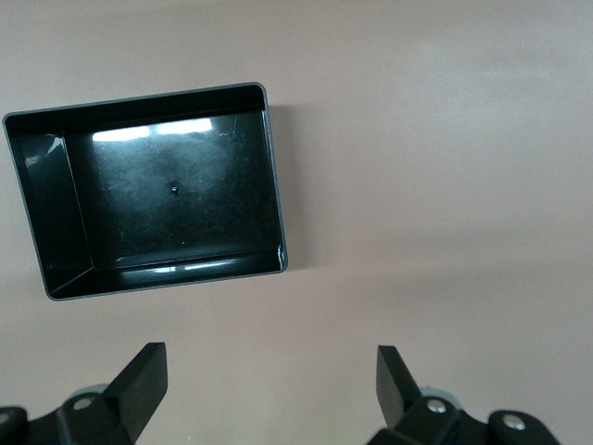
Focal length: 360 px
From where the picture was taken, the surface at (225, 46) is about 0.518 m away.
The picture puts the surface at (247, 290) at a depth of 0.579 m.
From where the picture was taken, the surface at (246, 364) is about 0.600 m away.
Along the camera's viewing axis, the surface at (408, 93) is 0.535 m out.
